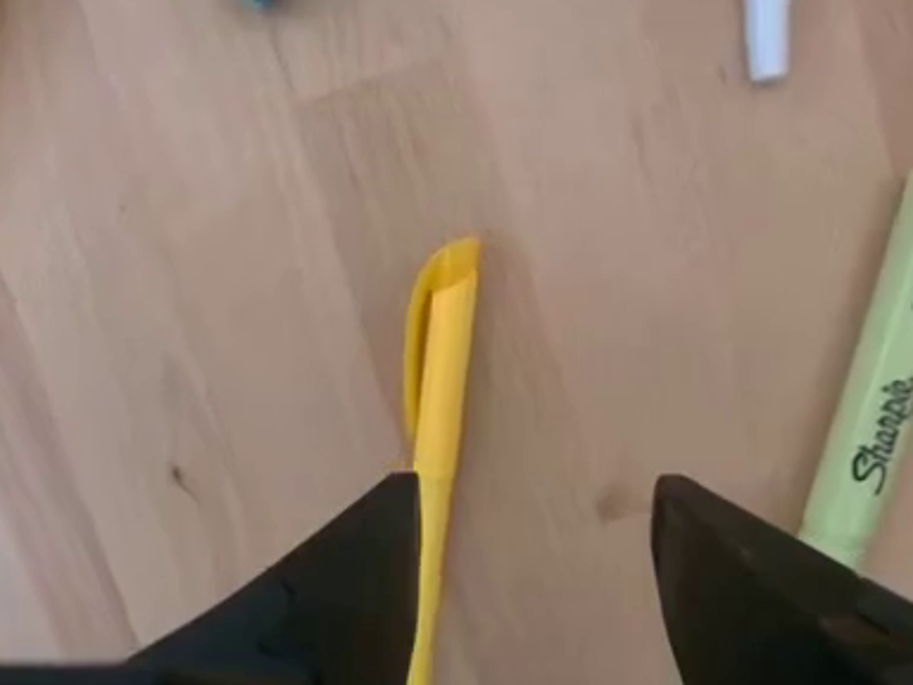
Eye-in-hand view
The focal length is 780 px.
If this image were projected onto a thin translucent screen, which side of the slim yellow marker at pixel (x=433, y=419) would the pale green marker at pixel (x=892, y=396) seem to be on, left or right, to someone standing beside the projector?
[A] right [B] left
[A]
If the gripper needs to reach the pale green marker at pixel (x=892, y=396), does it go left or right from the camera's viewpoint?
[A] right [B] left
[A]
